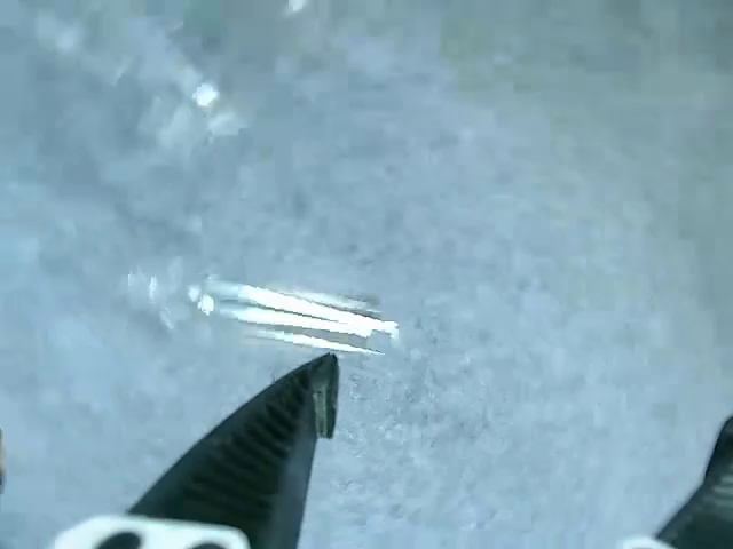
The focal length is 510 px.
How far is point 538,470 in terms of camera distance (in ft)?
0.982

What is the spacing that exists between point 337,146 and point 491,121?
6.9cm

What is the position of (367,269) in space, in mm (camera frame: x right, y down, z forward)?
(-6, -3, 240)

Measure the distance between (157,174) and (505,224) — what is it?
15.4 cm

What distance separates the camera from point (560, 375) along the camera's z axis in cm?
27.6

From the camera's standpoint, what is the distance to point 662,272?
10.33 inches

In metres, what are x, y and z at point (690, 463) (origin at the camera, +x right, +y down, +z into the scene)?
(0.186, 0.113, 0.309)

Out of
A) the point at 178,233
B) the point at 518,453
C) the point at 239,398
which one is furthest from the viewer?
the point at 518,453

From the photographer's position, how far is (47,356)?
23.5 cm

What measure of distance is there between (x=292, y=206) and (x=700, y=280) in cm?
21.0

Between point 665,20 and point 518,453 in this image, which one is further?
point 518,453

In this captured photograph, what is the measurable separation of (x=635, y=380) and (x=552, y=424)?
5.1cm

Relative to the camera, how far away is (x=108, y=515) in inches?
10.68

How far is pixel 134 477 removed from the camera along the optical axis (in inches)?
10.44

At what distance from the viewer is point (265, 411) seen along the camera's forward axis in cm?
10.5

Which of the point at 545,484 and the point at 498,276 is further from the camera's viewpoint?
the point at 545,484

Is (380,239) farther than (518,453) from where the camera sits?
No

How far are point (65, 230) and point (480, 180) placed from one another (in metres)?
0.179

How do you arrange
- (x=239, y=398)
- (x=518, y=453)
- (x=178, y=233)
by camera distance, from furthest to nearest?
(x=518, y=453) → (x=239, y=398) → (x=178, y=233)

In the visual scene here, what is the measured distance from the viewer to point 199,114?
0.207 m

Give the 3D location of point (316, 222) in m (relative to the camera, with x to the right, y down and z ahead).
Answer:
(-0.028, -0.023, 0.229)

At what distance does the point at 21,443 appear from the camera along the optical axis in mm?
249

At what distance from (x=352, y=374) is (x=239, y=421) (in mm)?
161
